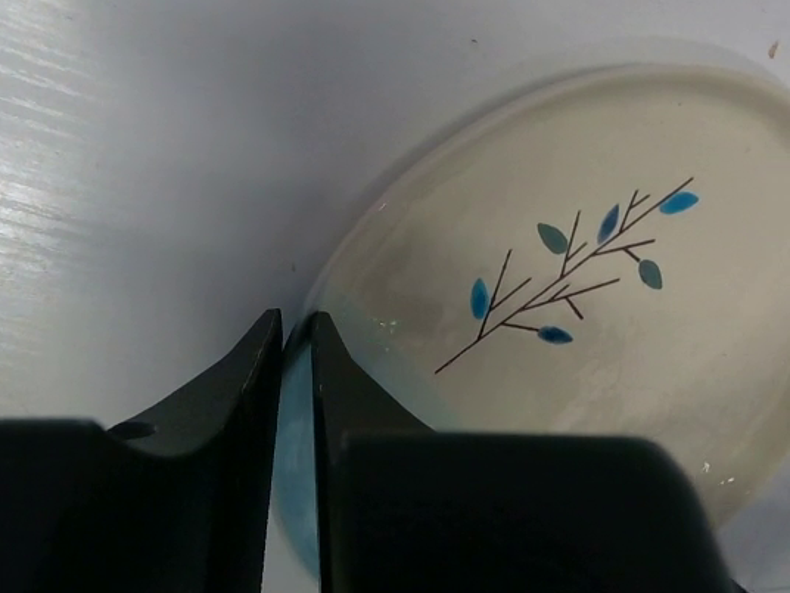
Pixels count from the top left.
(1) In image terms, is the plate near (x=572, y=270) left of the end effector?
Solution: No.
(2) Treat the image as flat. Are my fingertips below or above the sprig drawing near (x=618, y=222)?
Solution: Below.
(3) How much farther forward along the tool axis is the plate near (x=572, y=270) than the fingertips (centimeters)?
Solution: 2.3
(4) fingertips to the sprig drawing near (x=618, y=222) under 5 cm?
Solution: No.
